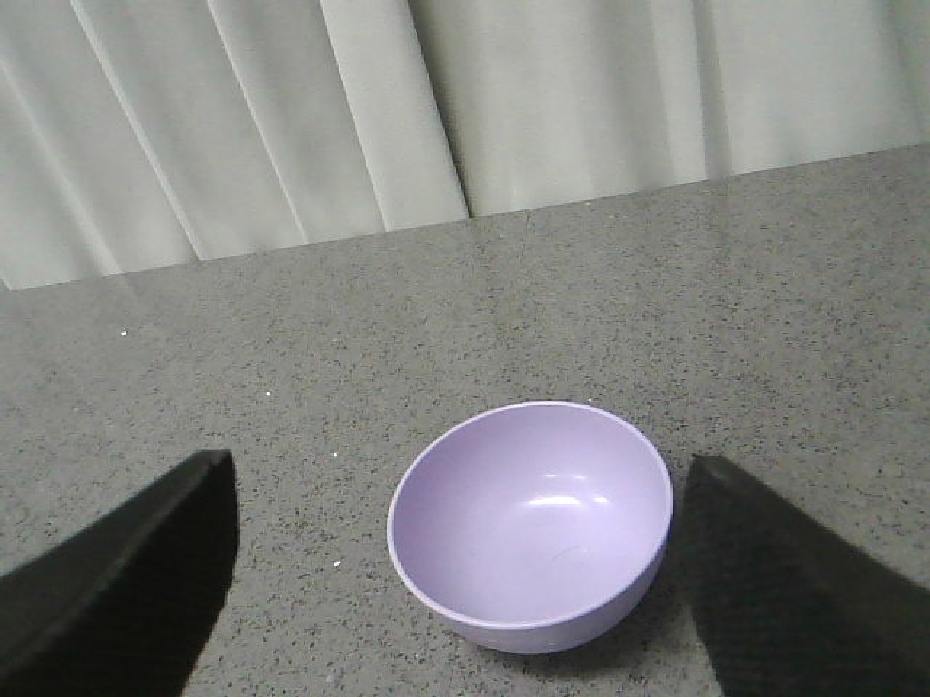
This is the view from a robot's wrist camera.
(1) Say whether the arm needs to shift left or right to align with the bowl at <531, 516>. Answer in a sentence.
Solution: The lateral correction needed for the bowl at <531, 516> is to the right.
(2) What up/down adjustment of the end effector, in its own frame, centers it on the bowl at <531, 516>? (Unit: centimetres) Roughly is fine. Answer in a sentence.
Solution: For the arm to point straight at the bowl at <531, 516>, its up/down shift in the gripper frame is 16 centimetres down.
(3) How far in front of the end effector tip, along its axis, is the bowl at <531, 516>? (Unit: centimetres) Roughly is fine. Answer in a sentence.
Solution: In the gripper's forward direction, the gap from the tips to the bowl at <531, 516> measures 22 centimetres.
